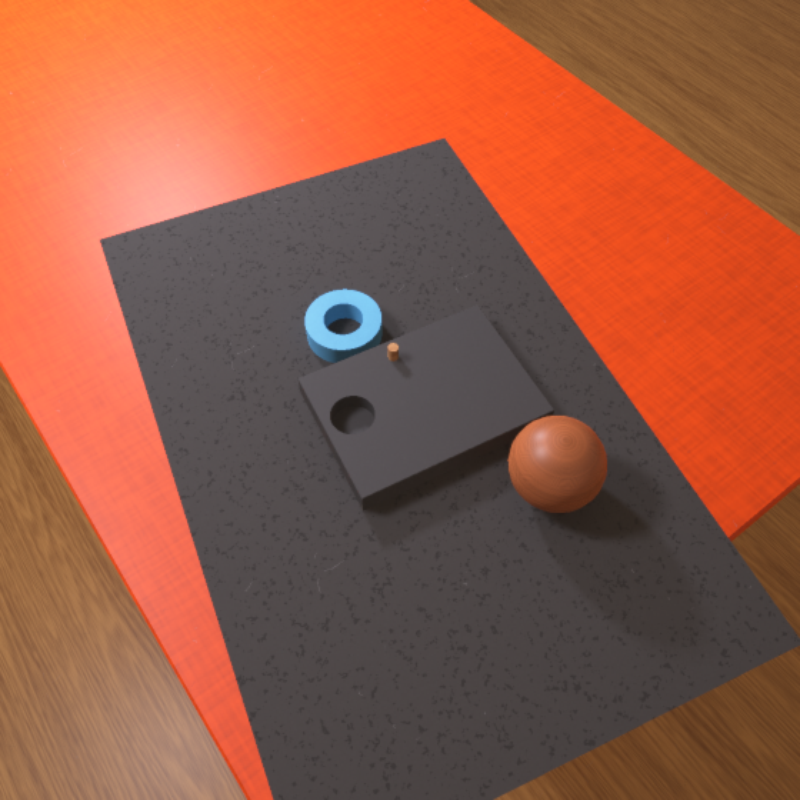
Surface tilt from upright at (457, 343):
90°
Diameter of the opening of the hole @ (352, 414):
3.3 cm
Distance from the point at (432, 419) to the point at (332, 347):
10.1 cm
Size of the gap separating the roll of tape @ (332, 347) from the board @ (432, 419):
0.6 cm
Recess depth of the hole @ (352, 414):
1.5 cm
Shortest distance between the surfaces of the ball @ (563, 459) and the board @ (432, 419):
1.2 cm
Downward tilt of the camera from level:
57°
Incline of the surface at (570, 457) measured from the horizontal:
21°
